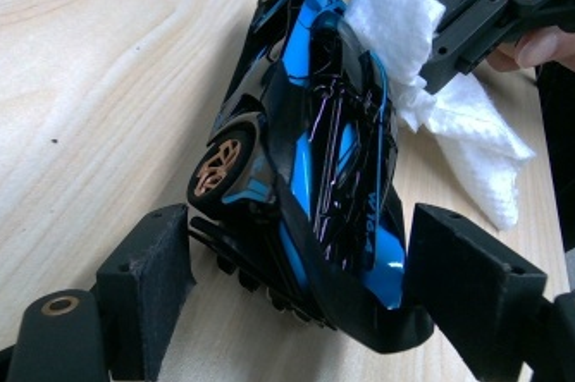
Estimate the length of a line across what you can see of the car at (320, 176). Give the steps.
Real size ~ 5.2 cm
Opposite edges: (189, 200), (395, 163)
Size in the image = sqrt((395 - 189)**2 + (200 - 163)**2) = 209 px
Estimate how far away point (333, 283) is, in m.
0.08
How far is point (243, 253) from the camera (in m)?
0.08
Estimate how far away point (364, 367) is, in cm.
12.0
